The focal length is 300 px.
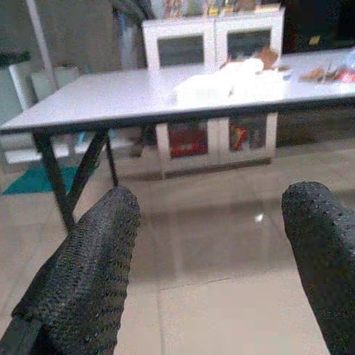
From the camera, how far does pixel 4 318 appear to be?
1.030 meters

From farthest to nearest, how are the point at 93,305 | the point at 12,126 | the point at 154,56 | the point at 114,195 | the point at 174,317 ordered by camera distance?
1. the point at 154,56
2. the point at 174,317
3. the point at 12,126
4. the point at 114,195
5. the point at 93,305

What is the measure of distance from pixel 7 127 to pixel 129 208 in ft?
2.144

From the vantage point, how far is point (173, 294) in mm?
1056

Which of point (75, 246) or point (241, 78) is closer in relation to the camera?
point (75, 246)

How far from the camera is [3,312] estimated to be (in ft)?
3.454

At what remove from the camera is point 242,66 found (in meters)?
0.772

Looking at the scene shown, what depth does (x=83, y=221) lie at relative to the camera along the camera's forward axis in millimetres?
79

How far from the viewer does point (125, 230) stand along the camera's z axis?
0.278ft

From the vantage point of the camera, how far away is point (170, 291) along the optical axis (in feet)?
3.512

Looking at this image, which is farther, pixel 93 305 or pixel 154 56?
pixel 154 56

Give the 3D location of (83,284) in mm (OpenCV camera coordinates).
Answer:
(-19, 22, 62)

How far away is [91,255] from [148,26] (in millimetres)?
1541

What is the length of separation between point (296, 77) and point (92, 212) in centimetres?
82.2

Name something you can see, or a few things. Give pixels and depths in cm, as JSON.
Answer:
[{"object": "white cabinet", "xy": [214, 44], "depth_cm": 148.8}]

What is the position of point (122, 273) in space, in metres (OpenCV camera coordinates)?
(-0.014, 0.025, 0.078)

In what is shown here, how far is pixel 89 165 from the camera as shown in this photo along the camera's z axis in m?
0.864

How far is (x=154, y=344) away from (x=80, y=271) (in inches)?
38.24
